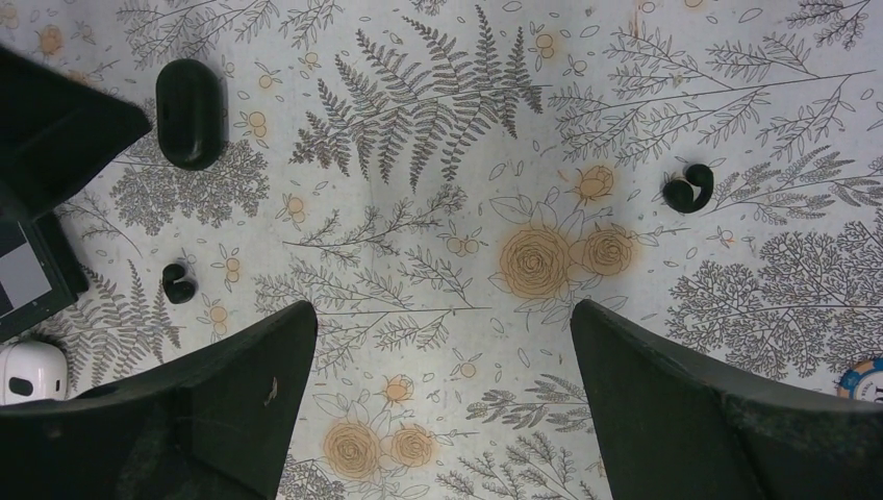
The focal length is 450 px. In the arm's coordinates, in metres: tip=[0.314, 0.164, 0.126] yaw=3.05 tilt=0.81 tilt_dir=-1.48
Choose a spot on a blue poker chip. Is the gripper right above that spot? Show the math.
Blue poker chip: pixel (859, 385)
Spot straight below the gripper: (485, 269)
Error right in the image ≈ 0.199 m
Error up in the image ≈ -0.060 m
Image right, in the arm's axes = (cos(yaw), sin(yaw)) = (cos(3.05), sin(3.05)) = (-0.996, 0.091)
Image up, in the arm's axes = (-sin(yaw), cos(yaw)) = (-0.091, -0.996)
Move = error right × image right + error up × image up = 0.199 × (-0.996, 0.091) + (-0.060) × (-0.091, -0.996) = (-0.193, 0.078) m
Target = tip + move = (0.314, 0.164) + (-0.193, 0.078) = (0.121, 0.242) m
Length of the move = √((-0.193)² + 0.078²) = 0.208 m
Lined up (within 0.02 m)? 0.208 ≥ 0.02, so no
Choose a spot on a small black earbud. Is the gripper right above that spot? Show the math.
Small black earbud: pixel (682, 202)
Spot straight below the gripper: (485, 269)
Error right in the image ≈ 0.106 m
Error up in the image ≈ 0.038 m
Image right, in the arm's axes = (cos(yaw), sin(yaw)) = (cos(3.05), sin(3.05)) = (-0.996, 0.091)
Image up, in the arm's axes = (-sin(yaw), cos(yaw)) = (-0.091, -0.996)
Move = error right × image right + error up × image up = 0.106 × (-0.996, 0.091) + 0.038 × (-0.091, -0.996) = (-0.109, -0.028) m
Target = tip + move = (0.314, 0.164) + (-0.109, -0.028) = (0.205, 0.136) m
Length of the move = √((-0.109)² + (-0.028)²) = 0.113 m
Lined up (within 0.02 m)? 0.113 ≥ 0.02, so no
